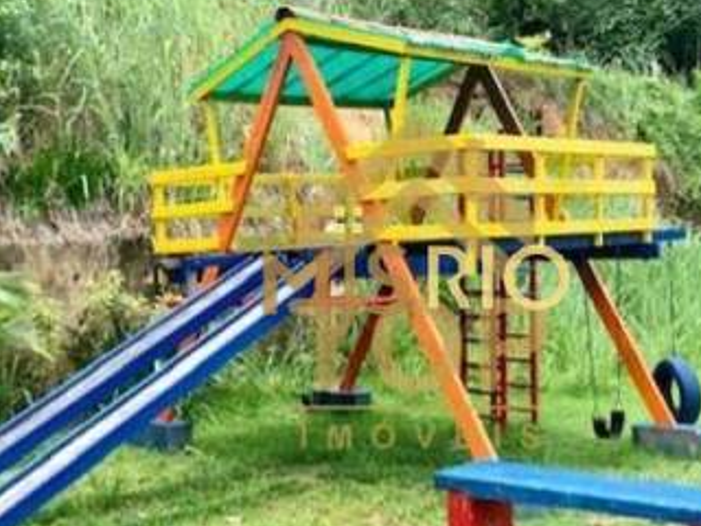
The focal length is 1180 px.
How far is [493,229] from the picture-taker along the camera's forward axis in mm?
5889

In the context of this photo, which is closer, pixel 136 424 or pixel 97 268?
pixel 136 424

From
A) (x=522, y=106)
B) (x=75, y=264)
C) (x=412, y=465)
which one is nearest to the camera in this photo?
(x=412, y=465)

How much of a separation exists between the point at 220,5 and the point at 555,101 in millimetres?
4603

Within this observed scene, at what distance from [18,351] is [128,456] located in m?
0.95

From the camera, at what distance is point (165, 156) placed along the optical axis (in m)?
9.42

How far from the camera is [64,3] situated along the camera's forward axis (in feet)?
31.6

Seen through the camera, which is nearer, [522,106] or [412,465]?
[412,465]

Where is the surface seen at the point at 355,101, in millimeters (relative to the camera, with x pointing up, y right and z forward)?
(1096, 41, 8067)

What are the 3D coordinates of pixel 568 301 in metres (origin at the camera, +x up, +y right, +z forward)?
(-0.34, 1.93, 10.35)

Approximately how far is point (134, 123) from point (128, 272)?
143cm

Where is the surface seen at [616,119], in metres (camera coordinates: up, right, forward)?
(1.73, 3.21, 14.11)

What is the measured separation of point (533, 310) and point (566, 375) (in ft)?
8.83

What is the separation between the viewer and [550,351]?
9901mm

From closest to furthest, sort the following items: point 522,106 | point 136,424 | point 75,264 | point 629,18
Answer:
point 136,424, point 75,264, point 522,106, point 629,18

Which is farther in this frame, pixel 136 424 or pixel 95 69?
pixel 95 69

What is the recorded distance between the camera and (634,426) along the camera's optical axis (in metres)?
7.17

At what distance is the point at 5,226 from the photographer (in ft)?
26.9

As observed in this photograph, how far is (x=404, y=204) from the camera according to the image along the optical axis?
6.12 metres

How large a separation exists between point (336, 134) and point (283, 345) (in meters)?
3.70

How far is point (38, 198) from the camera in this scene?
8.60 metres

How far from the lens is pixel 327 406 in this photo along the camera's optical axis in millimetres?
8204

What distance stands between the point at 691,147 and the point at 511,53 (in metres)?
8.49
